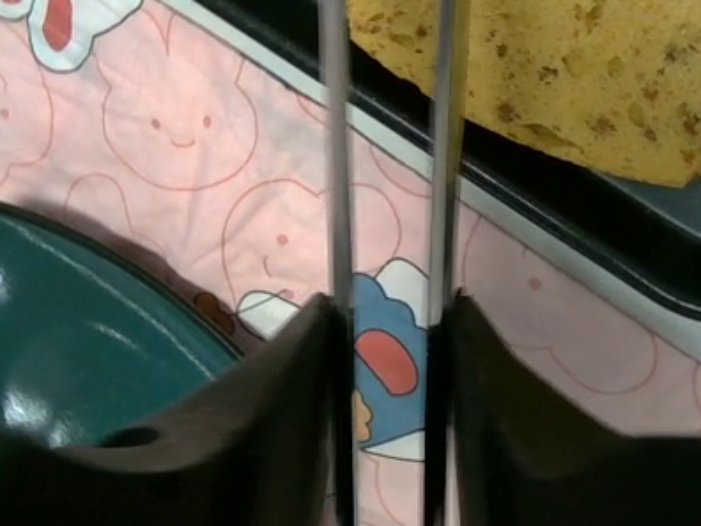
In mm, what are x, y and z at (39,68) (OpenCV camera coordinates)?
(-117, -74, 272)

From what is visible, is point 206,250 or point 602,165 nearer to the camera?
point 602,165

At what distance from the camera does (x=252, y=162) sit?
24.4 cm

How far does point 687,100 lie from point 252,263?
0.513 feet

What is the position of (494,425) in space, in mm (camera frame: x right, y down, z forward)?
(17, 19, 80)

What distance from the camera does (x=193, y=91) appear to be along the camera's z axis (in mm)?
247

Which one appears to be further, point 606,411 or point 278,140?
point 278,140

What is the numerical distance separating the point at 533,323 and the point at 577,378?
0.074 ft

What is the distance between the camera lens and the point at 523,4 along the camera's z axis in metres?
0.171

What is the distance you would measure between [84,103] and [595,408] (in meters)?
0.213

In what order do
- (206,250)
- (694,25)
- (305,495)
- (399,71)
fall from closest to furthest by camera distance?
(305,495) < (694,25) < (399,71) < (206,250)

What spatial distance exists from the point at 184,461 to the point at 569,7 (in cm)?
14.9

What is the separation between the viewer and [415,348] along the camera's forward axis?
0.237 m

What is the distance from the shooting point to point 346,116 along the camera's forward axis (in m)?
0.217

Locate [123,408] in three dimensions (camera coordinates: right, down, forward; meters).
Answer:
(-0.088, 0.056, 0.282)

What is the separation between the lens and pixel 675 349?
0.201m

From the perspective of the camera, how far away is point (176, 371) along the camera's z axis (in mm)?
258

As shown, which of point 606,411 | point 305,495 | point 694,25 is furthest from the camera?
point 606,411

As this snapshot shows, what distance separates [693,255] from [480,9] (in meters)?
0.090

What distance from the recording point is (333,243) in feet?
0.770

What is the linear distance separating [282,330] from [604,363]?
0.422 ft

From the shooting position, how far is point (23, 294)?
282 mm

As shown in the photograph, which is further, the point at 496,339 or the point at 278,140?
the point at 278,140
